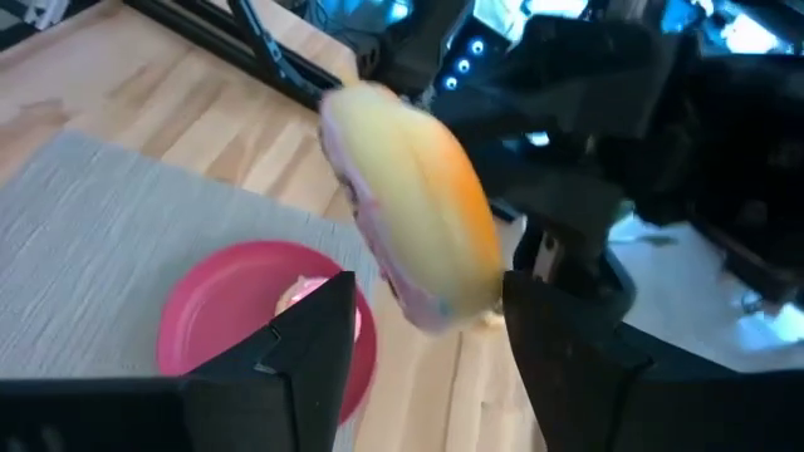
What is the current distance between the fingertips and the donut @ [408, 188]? Something like 29 mm.
